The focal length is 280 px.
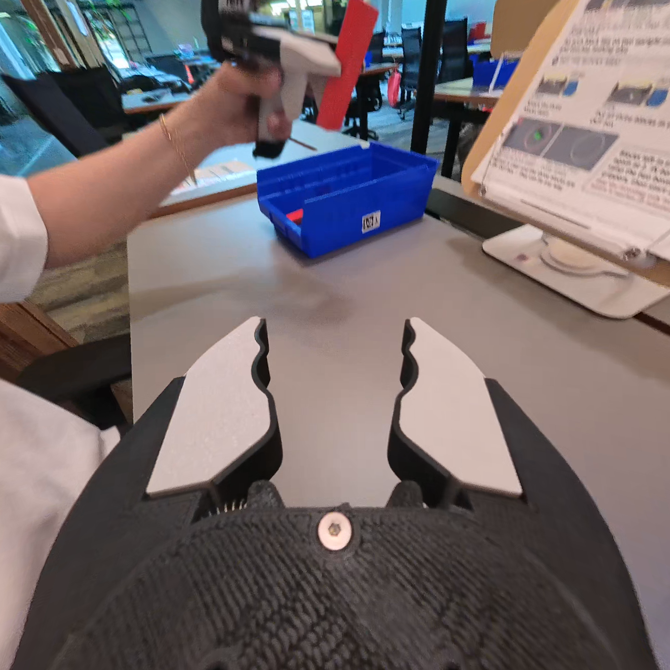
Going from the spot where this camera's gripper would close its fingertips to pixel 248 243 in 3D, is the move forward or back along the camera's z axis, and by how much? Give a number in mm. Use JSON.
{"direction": "forward", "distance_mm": 418}

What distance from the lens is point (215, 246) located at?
0.562m

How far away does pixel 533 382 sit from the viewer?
0.302 m

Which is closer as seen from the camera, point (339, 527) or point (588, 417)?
point (339, 527)

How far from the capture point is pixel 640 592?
18.8 centimetres

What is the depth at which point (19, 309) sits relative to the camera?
0.685 metres

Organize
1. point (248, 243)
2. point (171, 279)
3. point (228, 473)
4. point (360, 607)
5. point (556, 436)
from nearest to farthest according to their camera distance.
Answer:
point (360, 607)
point (228, 473)
point (556, 436)
point (171, 279)
point (248, 243)

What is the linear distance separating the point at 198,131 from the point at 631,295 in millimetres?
589

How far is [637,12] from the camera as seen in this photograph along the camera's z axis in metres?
0.283

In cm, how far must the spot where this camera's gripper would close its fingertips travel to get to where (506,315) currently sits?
32.3

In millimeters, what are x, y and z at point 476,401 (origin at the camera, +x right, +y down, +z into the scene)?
(41, 19, 81)

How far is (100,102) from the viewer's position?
7.904ft

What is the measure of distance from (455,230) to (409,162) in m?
0.169

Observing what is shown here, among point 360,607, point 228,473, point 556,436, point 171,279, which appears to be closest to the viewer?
point 360,607

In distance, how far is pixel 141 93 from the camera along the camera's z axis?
265.6 centimetres

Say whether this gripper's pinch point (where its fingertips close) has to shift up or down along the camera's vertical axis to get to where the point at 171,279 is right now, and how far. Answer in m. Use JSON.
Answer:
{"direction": "up", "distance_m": 0.090}

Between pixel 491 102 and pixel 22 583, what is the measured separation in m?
2.252

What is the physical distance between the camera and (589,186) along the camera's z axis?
1.015 feet

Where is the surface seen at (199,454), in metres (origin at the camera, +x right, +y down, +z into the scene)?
(-0.032, 0.028, 0.067)

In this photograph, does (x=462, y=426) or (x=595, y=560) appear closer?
(x=595, y=560)

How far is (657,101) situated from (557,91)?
0.105m

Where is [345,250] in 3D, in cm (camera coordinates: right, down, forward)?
(2.0, -15.7, 52.1)

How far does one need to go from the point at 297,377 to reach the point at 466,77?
16.134 feet

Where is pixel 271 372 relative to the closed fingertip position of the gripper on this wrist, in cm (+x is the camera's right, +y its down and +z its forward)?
(-7.6, 5.3, 19.3)

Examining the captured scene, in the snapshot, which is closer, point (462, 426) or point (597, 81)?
point (462, 426)

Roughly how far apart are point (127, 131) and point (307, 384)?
3.287 meters

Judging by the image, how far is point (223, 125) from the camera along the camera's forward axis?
1.079ft
